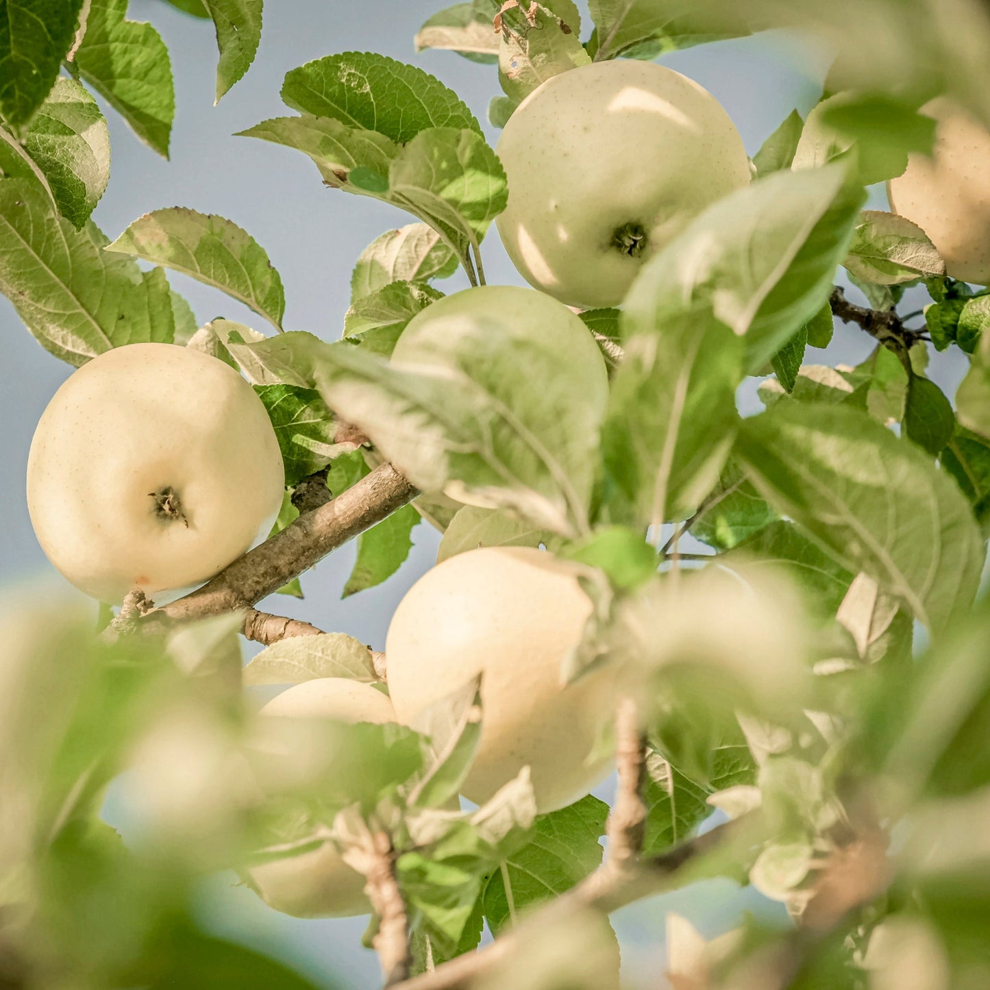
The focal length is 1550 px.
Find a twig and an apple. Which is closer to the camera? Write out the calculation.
Twig: pixel (293, 549), depth: about 50.2 cm
Apple: pixel (512, 665), depth: about 40.1 cm
Depths: 40.1 < 50.2
Closer: apple
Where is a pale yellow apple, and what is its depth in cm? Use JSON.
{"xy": [153, 471], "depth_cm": 48.0}
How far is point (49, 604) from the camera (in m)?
0.242
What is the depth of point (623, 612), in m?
0.318
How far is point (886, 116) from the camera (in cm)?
24.6
